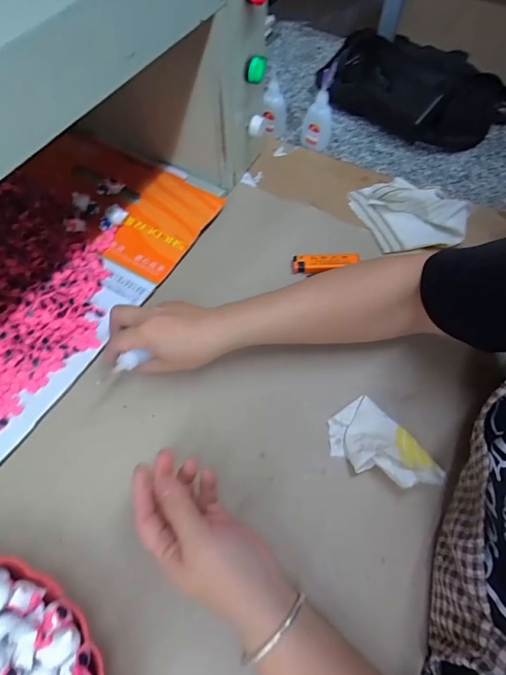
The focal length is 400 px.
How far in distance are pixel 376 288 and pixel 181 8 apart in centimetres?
29.7

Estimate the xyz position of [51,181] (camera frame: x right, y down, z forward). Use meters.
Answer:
(-0.271, -0.209, 0.539)

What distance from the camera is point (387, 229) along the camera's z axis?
0.533 m

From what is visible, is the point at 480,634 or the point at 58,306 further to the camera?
the point at 58,306

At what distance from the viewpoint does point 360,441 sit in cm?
38.1

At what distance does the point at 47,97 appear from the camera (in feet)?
0.892

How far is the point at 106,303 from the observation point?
1.514 ft

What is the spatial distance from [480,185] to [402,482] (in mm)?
473

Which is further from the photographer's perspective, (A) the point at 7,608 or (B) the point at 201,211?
(B) the point at 201,211

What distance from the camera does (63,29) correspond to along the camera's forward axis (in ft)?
0.851

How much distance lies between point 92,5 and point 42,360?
12.20 inches

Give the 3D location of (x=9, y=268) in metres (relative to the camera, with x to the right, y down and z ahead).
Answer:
(-0.277, -0.078, 0.456)

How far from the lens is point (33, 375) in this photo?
0.413 meters

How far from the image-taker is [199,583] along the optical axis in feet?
0.907

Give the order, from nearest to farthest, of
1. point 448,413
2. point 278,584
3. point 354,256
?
1. point 278,584
2. point 448,413
3. point 354,256

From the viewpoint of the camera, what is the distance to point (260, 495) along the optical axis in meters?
0.371

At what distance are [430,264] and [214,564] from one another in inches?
12.26

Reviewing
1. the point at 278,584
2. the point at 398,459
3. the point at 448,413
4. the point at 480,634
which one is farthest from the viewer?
the point at 448,413

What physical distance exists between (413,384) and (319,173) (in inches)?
13.98

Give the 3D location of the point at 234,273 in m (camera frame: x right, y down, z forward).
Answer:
(-0.023, -0.082, 0.509)

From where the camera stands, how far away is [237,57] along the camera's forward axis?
50.1 cm

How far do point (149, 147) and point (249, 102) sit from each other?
6.53 inches

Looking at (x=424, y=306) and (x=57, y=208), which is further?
(x=57, y=208)
